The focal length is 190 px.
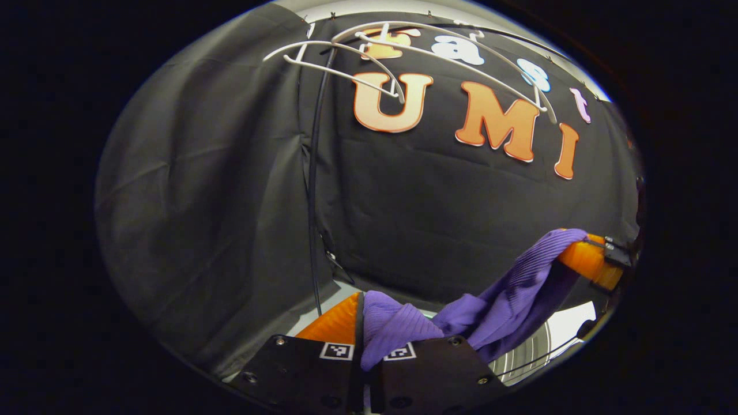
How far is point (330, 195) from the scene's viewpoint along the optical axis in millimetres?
788

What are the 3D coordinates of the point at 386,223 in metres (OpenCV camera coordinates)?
(0.076, 0.064, 0.743)

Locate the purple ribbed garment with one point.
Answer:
[501,299]

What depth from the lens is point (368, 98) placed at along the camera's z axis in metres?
0.572

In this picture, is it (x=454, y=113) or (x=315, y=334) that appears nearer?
(x=315, y=334)

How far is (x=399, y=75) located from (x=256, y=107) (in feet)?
1.764

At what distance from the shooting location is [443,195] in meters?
0.614

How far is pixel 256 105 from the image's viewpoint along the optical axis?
47.9 centimetres

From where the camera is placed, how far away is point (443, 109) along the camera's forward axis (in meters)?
0.503

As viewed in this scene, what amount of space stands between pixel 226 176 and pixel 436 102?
0.749 meters

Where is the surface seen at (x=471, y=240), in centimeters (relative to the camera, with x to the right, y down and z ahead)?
(39.8, 13.1, 62.2)

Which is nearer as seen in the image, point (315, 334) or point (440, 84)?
point (315, 334)

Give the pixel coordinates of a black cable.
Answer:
(312, 191)

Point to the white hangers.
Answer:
(405, 46)

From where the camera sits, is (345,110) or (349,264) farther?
(349,264)

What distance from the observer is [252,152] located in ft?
1.777

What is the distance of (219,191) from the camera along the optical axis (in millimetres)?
430

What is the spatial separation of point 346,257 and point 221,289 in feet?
1.986

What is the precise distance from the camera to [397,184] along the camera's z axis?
2.192 ft

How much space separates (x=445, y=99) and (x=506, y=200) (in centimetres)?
45.3
